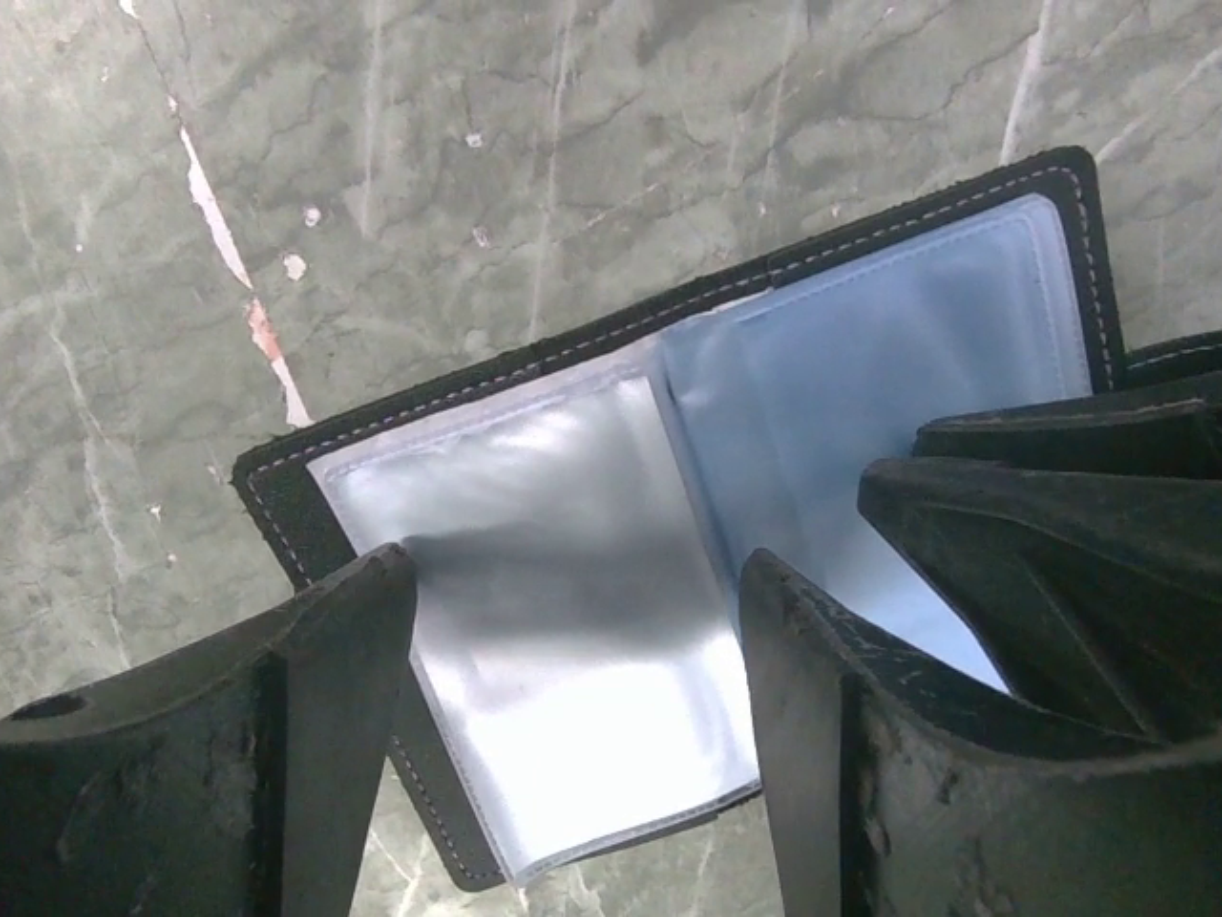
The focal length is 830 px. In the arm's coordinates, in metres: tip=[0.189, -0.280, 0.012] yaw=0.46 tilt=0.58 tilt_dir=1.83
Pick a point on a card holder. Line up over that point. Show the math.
Card holder: at (583, 472)
Where the gripper would land: (572, 556)
Offset right in the image ≈ 0.002 m
Offset up in the image ≈ 0.017 m
Image right, in the arm's axes = (cos(yaw), sin(yaw)) = (cos(0.46), sin(0.46)) = (0.896, 0.444)
Image up, in the arm's axes = (-sin(yaw), cos(yaw)) = (-0.444, 0.896)
Move = offset right * image right + offset up * image up = 0.002 * (0.896, 0.444) + 0.017 * (-0.444, 0.896) = (-0.006, 0.016) m
Target = tip + move = (0.189, -0.280) + (-0.006, 0.016) = (0.183, -0.264) m
Length of the move = sqrt((-0.006)^2 + 0.016^2) = 0.017 m
Lined up before the move (within 0.02 m)? 0.017 < 0.02, so yes
